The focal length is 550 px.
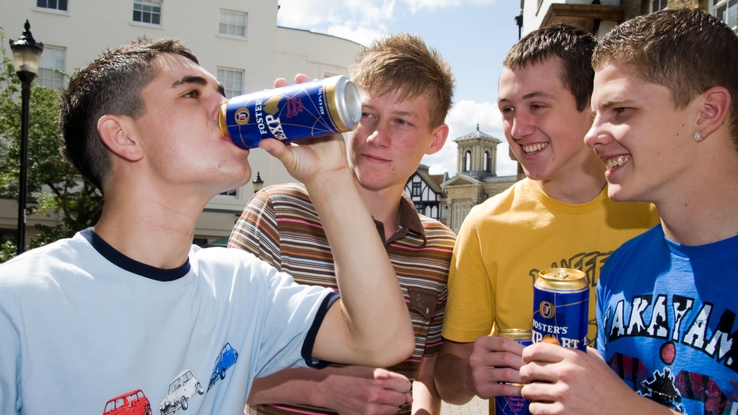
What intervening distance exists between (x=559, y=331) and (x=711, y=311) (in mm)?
419

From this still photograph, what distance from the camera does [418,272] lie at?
93.0 inches

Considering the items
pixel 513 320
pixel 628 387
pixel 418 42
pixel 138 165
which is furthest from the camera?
pixel 418 42

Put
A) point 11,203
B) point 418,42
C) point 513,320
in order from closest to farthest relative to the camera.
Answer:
1. point 513,320
2. point 418,42
3. point 11,203

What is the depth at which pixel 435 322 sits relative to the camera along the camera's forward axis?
2457mm

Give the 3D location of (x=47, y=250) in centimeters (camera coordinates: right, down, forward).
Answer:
(-85, 11, 145)

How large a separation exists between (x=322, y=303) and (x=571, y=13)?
9.52 meters

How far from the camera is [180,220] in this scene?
1.71m

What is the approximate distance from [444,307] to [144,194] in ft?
4.58

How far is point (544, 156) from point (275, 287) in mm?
1199

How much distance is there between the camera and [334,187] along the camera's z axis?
5.62 ft

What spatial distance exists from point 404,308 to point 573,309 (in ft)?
1.77

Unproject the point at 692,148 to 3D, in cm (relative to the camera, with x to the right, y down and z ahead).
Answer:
(93, -17, 158)

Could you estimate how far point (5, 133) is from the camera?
13.8m

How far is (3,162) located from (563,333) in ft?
50.4

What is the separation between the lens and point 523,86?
230 centimetres

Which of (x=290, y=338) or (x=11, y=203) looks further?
(x=11, y=203)

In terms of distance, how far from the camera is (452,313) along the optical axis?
7.59 ft

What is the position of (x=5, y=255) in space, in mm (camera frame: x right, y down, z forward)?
(-5504, 730, 8328)

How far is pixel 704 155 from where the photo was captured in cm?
159

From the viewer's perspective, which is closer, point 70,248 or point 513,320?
point 70,248

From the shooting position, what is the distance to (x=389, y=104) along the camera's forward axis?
2.43m

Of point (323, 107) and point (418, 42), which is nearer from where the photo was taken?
point (323, 107)
